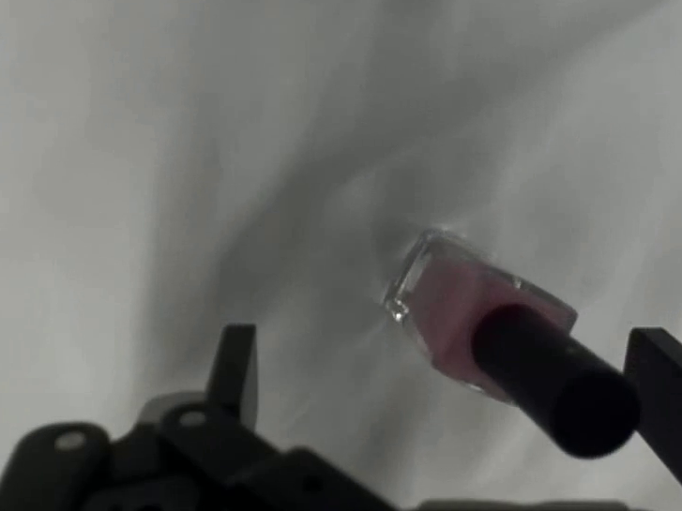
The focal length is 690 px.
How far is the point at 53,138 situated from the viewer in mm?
169

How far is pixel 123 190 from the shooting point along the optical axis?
0.573 feet

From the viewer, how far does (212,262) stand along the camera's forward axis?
183mm

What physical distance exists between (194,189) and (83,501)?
0.097 m

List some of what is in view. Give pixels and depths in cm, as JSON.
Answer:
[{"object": "pink nail polish bottle", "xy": [450, 311], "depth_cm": 15.8}, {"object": "black cap", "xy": [553, 382], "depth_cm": 12.6}]

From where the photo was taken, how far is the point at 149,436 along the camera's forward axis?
0.375ft

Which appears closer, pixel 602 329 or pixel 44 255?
pixel 44 255

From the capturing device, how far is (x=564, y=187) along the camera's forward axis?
0.196 meters

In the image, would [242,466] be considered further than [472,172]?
No

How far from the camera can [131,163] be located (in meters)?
0.174

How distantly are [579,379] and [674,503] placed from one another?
0.139 meters

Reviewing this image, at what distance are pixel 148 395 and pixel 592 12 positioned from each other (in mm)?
159

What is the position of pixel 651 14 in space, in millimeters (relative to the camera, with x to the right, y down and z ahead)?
(83, -65, 189)

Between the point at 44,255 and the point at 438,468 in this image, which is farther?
the point at 438,468

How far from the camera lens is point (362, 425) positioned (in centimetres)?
20.3

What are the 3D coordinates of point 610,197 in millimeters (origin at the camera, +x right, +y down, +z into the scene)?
(77, -17, 200)

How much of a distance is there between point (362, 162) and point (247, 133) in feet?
0.104

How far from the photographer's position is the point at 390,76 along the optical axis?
0.180 meters
